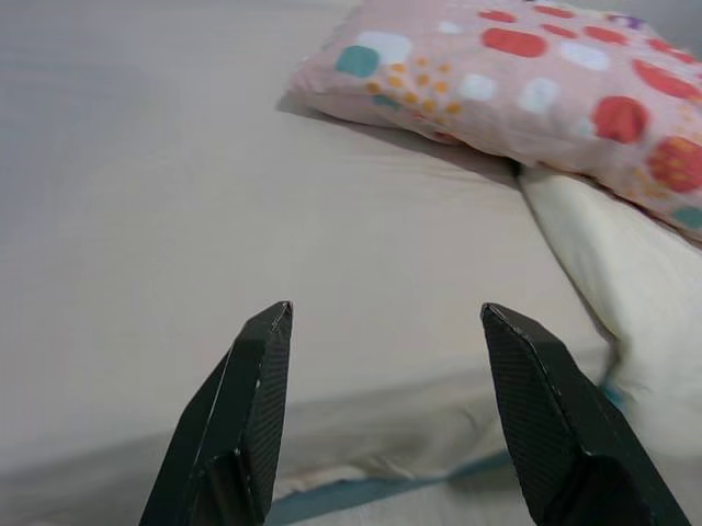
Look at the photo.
Checking: how far is pixel [269, 431] from my camera right now? Tell me briefly.
I'd say 8.5 cm.

Work out which of pixel [167, 483] and pixel [561, 302] is closer to the camera. Tell me briefly.
It's pixel [167, 483].

Find the depth of the pillow @ [516, 70]. Tell me briefly.
Roughly 51.4 cm from the viewpoint.

From the camera, how far is pixel [547, 263]? Tell me briefly.
Depth: 50.0 cm.

Along the optical axis, what's the offset from pixel [137, 299] to pixel [337, 195]? Tell me briefly.
11.2 cm farther.

